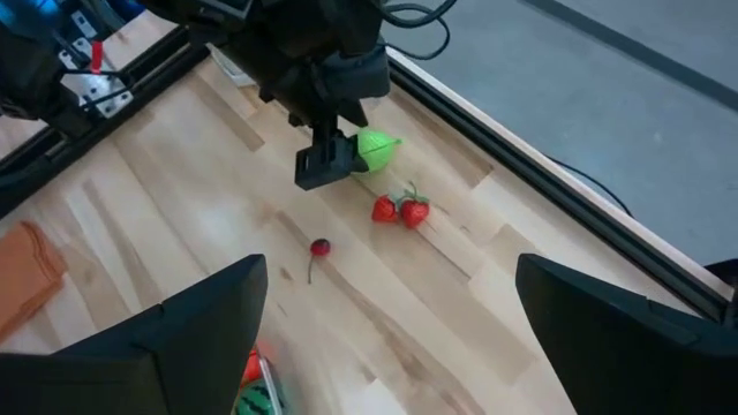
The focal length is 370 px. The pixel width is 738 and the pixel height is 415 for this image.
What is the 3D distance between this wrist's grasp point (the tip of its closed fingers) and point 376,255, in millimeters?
329

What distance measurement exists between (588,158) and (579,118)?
177 mm

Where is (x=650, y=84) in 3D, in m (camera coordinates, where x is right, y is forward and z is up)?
(1.105, 1.449, 0.474)

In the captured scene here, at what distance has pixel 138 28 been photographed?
640mm

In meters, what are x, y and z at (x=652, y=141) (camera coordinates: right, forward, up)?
(1.040, 1.360, 0.239)

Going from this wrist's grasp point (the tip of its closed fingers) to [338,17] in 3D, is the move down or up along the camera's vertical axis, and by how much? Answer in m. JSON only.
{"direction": "up", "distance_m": 0.142}

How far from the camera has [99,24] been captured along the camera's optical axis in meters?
0.669

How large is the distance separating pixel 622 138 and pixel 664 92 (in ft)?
0.901

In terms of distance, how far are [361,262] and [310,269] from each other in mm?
61

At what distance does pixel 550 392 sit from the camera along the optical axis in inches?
14.11

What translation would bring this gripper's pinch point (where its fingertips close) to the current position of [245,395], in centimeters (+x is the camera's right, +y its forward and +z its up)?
(-12.3, 23.5, -15.6)

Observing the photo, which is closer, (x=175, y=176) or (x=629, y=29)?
(x=175, y=176)

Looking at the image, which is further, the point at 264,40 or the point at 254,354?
the point at 254,354

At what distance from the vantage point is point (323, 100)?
34.9 centimetres

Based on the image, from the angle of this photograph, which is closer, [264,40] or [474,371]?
[264,40]

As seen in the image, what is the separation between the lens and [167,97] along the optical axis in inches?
22.88

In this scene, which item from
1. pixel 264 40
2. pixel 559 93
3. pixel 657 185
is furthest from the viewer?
pixel 559 93

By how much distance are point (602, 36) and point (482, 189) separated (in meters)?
1.568

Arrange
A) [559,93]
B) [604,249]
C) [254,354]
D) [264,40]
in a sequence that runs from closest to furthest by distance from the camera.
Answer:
[264,40], [254,354], [604,249], [559,93]

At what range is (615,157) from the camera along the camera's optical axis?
1.356m

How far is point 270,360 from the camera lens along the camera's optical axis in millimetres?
411

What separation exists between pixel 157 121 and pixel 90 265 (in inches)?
8.84

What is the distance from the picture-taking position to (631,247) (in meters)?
0.383

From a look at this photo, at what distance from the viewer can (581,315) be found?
82 mm

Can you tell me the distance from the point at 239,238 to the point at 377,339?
21.2 cm

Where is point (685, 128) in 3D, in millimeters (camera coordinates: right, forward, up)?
(1163, 1360, 285)

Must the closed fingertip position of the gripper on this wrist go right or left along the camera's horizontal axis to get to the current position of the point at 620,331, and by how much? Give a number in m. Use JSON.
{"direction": "right", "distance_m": 0.038}
